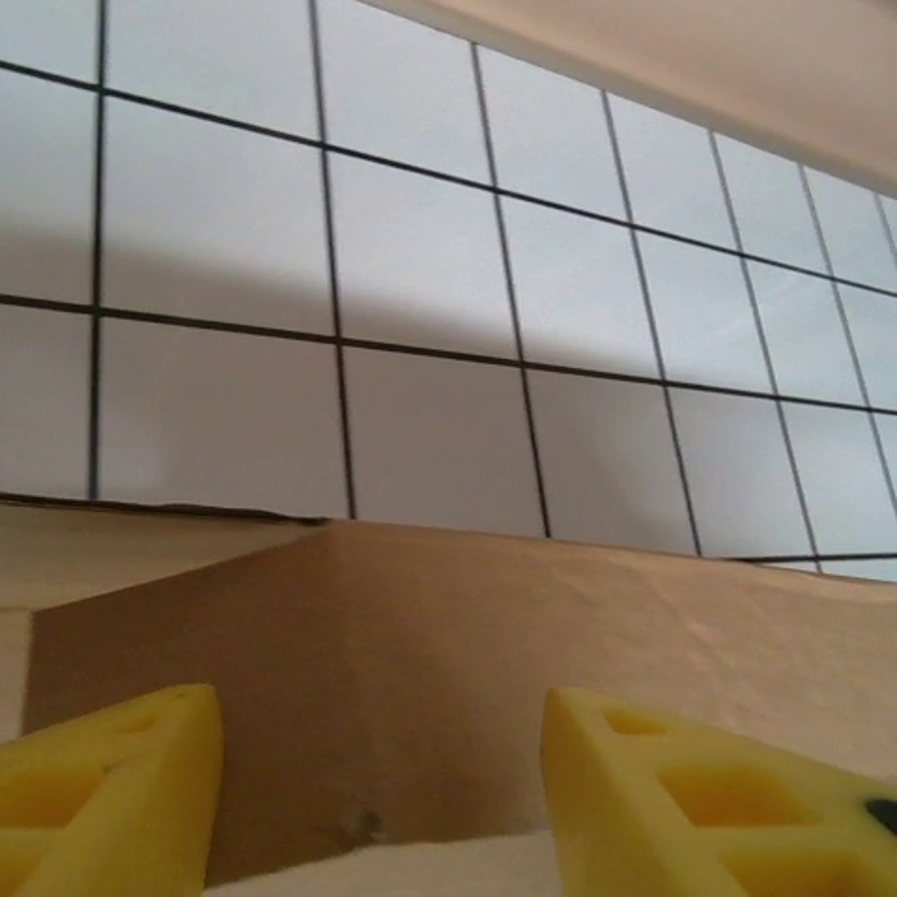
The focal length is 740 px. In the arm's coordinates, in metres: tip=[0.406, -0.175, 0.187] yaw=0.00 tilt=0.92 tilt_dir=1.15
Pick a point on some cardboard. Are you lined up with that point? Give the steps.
Cardboard: at (380, 658)
Where the gripper would land, going straight down: (356, 722)
Gap right in the picture ≈ 0.005 m
Gap up in the picture ≈ 0.009 m
Picture right, in the arm's axes = (cos(yaw), sin(yaw)) = (cos(0.00), sin(0.00)) = (1.000, 0.000)
Picture up, in the arm's axes = (-sin(yaw), cos(yaw)) = (0.000, 1.000)
Move = gap right · picture right + gap up · picture up = 0.005 · (1.000, 0.000) + 0.009 · (0.000, 1.000) = (0.005, 0.009) m
New position = tip + move = (0.406, -0.175) + (0.005, 0.009) = (0.411, -0.166) m
Length of the move = √(0.005² + 0.009²) = 0.010 m
Lined up (within 0.02 m)? 0.010 < 0.02, so yes
